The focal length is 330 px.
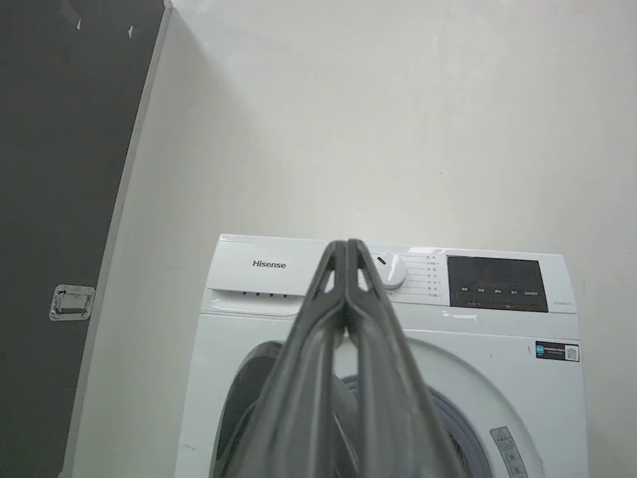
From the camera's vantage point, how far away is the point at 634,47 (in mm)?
846

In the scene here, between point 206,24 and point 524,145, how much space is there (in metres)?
1.03

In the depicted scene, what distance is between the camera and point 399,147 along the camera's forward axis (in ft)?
2.90

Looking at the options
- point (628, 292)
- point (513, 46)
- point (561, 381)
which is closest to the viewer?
point (561, 381)

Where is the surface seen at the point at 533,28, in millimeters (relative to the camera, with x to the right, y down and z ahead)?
(664, -657, 906)

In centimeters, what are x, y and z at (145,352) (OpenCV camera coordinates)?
(-44.2, 29.2, 88.0)

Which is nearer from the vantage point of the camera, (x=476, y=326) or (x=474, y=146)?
(x=476, y=326)

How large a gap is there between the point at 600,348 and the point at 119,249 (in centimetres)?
126.6

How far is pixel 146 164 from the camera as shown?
3.108 feet

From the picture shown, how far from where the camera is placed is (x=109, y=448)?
1.02 m

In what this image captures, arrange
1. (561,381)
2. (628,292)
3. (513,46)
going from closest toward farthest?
(561,381) → (628,292) → (513,46)

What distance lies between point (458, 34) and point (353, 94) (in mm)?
389

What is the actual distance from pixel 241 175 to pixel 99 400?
0.77 m

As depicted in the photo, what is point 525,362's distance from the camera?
421mm

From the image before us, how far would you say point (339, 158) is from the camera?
35.61 inches

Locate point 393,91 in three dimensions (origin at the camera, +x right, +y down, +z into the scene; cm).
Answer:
(21.5, -43.2, 92.0)

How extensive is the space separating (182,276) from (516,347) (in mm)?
782

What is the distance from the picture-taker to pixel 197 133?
3.139 ft

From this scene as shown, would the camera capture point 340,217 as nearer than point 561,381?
No

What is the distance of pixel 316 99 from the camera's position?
946 millimetres

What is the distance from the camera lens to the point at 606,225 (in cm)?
76.8

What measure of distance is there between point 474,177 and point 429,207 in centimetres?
15.2

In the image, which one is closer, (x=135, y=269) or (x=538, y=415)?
(x=538, y=415)
